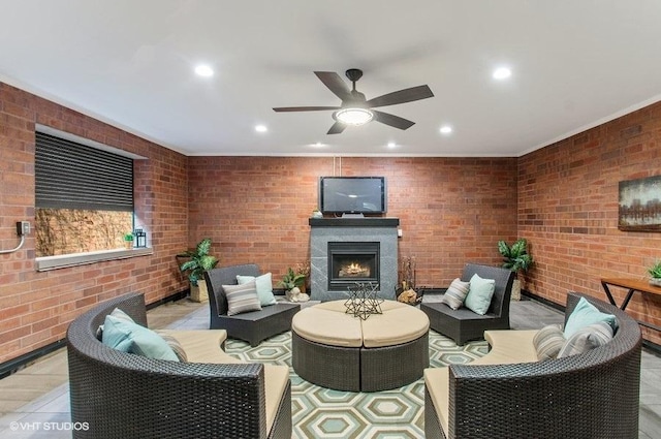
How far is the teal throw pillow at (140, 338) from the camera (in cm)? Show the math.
Edge pixels: (101, 334), (177, 355)
Physical size ~ 37.3 cm
Size in the image = sqrt((177 - 101)**2 + (355 - 334)**2) = 79 px
Focal length ~ 320 px
Depth = focal length * physical size / size in the image = 320 * 37.3 / 79 = 151.1 cm
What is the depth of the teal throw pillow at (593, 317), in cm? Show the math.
Edge pixels: (564, 325), (617, 325)
Physical size ~ 30.5 cm
Size in the image = 617 - 564 = 53 px
Depth = focal length * physical size / size in the image = 320 * 30.5 / 53 = 184.2 cm
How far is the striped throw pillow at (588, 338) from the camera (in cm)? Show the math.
Edge pixels: (558, 354), (613, 331)
Physical size ~ 28.0 cm
Size in the image = sqrt((613 - 558)**2 + (354 - 331)**2) = 60 px
Depth = focal length * physical size / size in the image = 320 * 28.0 / 60 = 149.3 cm
